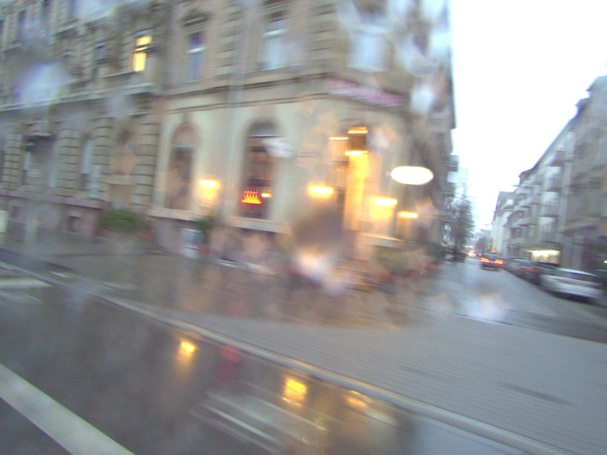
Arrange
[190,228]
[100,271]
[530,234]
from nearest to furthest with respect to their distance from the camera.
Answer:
[100,271] → [190,228] → [530,234]

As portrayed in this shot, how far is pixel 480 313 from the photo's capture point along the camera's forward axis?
10.6 metres

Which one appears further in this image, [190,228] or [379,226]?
[190,228]

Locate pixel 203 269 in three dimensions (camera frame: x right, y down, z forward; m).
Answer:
(-3.11, 1.28, 11.75)

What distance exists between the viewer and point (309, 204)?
38.1ft

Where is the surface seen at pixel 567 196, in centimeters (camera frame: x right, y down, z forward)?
(2567, -293, 3566)

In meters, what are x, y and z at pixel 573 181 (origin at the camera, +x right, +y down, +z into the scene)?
(25.00, -4.08, 34.03)

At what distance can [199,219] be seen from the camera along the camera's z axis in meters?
12.9

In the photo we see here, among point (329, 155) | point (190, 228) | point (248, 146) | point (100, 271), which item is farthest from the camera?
point (190, 228)

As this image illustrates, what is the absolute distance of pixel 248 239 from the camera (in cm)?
1300

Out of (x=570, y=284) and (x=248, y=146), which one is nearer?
(x=248, y=146)

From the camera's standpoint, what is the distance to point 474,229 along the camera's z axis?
69901 millimetres

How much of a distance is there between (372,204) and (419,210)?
27.2ft

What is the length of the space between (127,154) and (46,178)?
7.43 metres

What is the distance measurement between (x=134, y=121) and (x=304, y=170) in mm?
9684

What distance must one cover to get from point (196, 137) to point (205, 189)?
214 cm

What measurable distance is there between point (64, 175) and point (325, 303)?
17.6 m

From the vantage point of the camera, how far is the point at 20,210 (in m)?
22.6

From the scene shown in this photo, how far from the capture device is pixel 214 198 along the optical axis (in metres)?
13.9

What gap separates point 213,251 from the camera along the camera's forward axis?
13.2 m

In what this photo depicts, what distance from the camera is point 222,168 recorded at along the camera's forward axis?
1390 centimetres

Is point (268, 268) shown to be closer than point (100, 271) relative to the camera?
No

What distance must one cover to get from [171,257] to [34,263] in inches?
180
